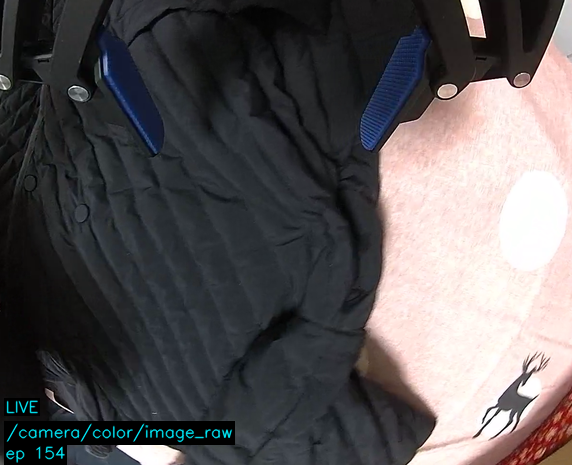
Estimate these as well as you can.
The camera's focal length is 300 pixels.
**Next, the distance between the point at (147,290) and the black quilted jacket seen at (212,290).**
51 mm

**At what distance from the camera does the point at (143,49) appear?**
129 mm

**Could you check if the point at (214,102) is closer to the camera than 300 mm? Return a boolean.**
True

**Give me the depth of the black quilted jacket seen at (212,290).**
184 mm

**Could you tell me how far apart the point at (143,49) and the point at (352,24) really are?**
115 mm

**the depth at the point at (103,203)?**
182 mm

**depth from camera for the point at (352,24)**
126 mm

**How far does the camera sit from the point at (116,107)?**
74 mm

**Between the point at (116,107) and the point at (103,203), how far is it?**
135 mm

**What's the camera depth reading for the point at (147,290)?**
191 mm

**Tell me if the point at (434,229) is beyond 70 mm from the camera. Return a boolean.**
True

